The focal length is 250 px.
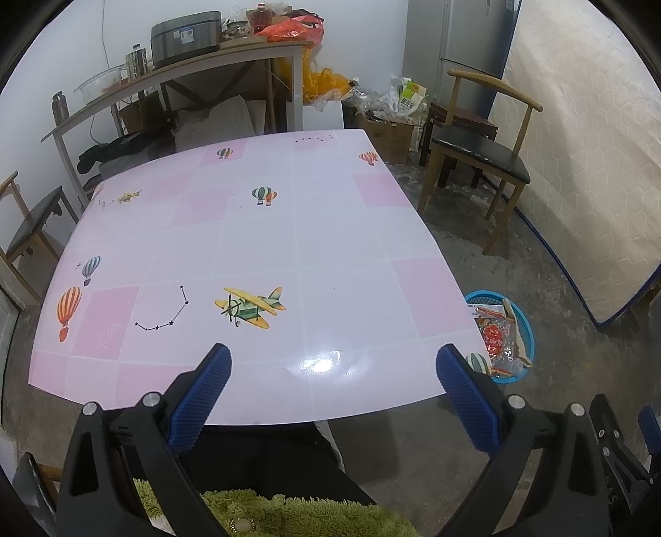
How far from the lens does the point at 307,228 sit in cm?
30.5

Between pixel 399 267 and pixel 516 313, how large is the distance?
516 mm

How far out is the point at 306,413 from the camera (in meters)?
0.17

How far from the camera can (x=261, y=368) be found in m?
0.19

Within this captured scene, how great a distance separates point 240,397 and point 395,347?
13.4cm

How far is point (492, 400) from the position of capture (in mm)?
63

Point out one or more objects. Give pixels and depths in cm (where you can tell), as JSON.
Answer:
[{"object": "pink table", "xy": [265, 231], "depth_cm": 29.9}, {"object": "cluttered shelf table", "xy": [186, 70]}]

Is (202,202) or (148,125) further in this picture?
(148,125)

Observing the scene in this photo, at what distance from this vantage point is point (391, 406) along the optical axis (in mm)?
173

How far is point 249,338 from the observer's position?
0.21m

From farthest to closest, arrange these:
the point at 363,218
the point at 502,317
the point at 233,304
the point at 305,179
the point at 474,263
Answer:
the point at 474,263 > the point at 502,317 > the point at 305,179 > the point at 363,218 > the point at 233,304

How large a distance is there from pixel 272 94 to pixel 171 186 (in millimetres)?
1243

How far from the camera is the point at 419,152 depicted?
1523 millimetres

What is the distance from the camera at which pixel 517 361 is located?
0.43m

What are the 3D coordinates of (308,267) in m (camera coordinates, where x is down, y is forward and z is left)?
(-0.010, 0.263, 0.023)

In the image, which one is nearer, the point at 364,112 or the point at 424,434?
the point at 424,434

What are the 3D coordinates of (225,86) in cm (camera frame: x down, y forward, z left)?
(-129.3, 124.2, 71.4)

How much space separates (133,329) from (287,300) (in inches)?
6.78
